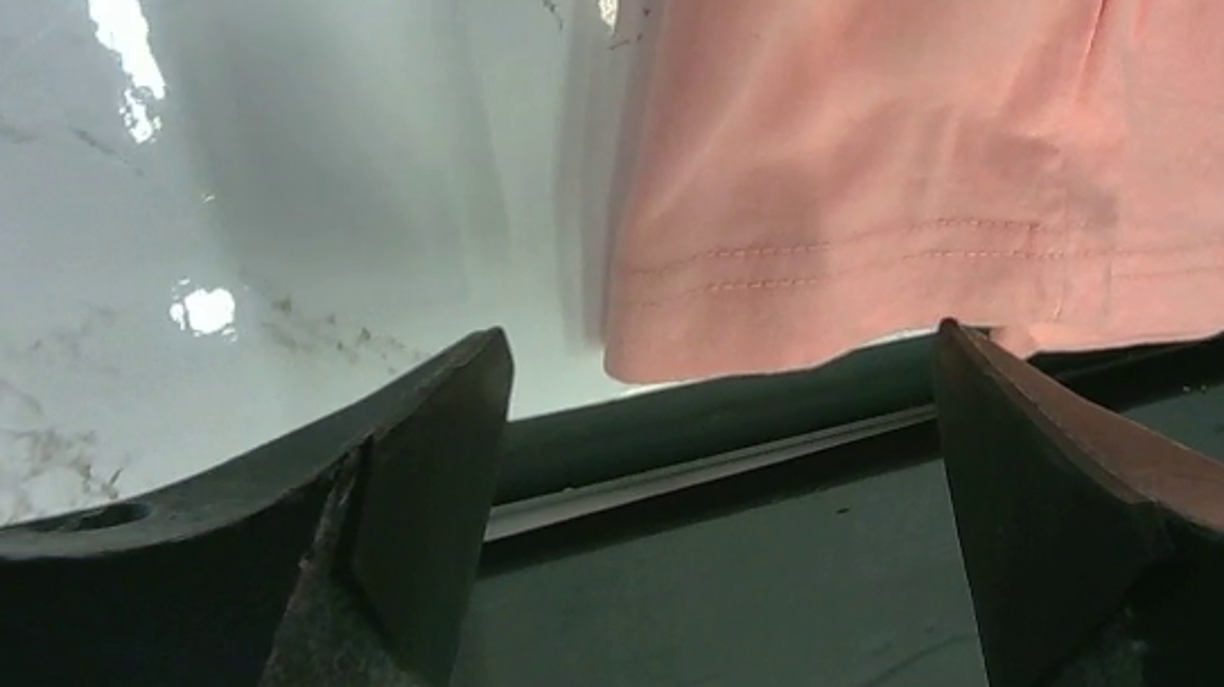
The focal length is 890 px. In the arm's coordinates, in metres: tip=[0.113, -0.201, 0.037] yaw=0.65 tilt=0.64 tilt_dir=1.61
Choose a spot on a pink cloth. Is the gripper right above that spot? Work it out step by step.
Pink cloth: at (1046, 37)
Spot straight below the gripper: (674, 306)
Offset right in the picture ≈ 0.087 m
Offset up in the picture ≈ 0.044 m
Picture right, in the arm's axes = (cos(yaw), sin(yaw)) = (cos(0.65), sin(0.65)) = (0.796, 0.605)
Picture up, in the arm's axes = (-sin(yaw), cos(yaw)) = (-0.605, 0.796)
Move = offset right × picture right + offset up × picture up = 0.087 × (0.796, 0.605) + 0.044 × (-0.605, 0.796) = (0.043, 0.088) m
New position = tip + move = (0.113, -0.201) + (0.043, 0.088) = (0.156, -0.113) m
Distance to move = √(0.043² + 0.088²) = 0.098 m
Lined up (within 0.02 m)? 0.098 ≥ 0.02, so no
